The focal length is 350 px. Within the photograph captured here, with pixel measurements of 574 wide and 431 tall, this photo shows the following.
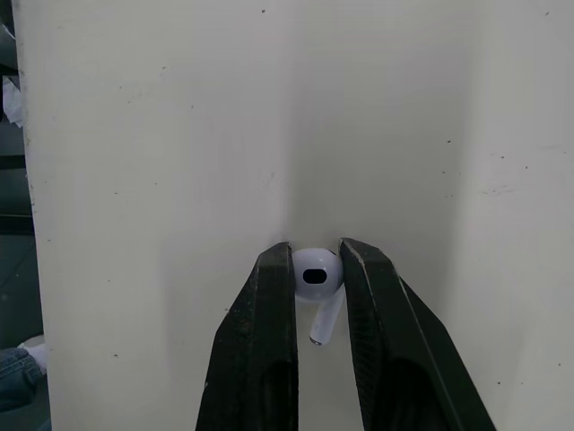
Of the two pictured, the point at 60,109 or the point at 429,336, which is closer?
the point at 429,336

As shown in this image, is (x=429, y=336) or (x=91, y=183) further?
(x=91, y=183)

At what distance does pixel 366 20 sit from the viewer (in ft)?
0.304

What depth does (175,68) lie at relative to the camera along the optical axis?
96 millimetres

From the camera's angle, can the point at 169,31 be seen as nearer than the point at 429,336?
No

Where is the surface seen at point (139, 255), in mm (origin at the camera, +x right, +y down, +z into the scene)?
(-47, 12, 109)

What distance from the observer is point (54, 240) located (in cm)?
10.9

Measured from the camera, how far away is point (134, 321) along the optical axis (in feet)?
0.378

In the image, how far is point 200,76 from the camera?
0.096 meters

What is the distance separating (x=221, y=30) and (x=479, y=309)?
11.7 cm

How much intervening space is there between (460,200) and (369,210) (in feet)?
0.094

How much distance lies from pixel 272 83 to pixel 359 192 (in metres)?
0.040

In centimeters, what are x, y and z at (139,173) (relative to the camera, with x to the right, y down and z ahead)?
(-4.5, -1.3, 10.3)

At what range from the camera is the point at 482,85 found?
0.098 m

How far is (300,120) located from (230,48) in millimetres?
27

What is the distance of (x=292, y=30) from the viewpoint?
3.66 inches

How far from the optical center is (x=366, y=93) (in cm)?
9.8

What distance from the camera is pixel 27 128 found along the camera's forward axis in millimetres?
103

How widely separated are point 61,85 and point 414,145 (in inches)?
4.07

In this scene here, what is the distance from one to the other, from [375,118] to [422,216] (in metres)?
0.034

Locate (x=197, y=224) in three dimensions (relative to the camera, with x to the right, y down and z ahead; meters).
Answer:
(-0.028, 0.003, 0.107)
